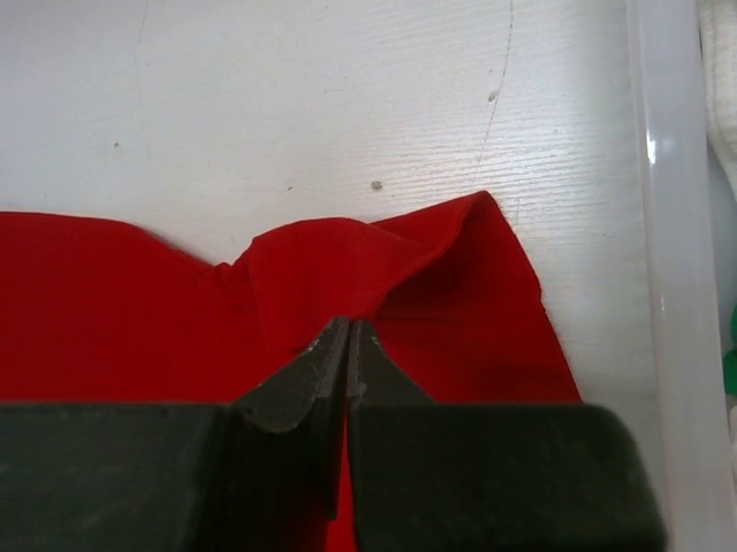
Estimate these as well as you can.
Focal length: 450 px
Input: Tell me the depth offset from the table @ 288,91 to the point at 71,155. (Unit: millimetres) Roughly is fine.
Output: 78
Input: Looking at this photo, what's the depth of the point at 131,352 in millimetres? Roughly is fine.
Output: 316
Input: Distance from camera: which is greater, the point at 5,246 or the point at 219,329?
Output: point at 5,246
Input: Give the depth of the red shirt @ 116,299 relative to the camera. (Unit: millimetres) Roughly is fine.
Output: 323
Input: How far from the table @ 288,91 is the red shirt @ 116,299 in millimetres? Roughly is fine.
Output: 193
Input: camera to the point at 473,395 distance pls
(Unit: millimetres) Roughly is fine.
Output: 216
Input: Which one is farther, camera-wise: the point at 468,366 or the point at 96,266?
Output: point at 96,266
